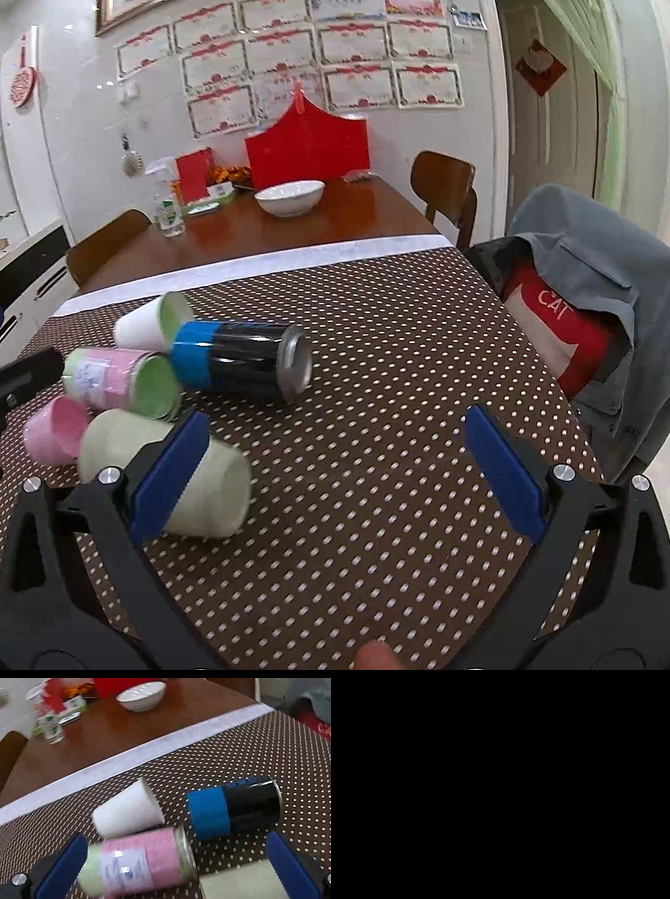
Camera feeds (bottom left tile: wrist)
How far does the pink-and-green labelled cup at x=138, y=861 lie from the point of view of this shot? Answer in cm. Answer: I'd estimate 21 centimetres.
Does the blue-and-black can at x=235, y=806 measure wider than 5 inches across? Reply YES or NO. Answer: NO
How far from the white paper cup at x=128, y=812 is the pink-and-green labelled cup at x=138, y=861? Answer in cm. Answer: Best guess: 8 centimetres.
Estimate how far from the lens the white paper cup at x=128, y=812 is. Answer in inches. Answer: Estimated at 11 inches.
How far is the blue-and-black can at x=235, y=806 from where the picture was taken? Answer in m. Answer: Depth: 0.24 metres.
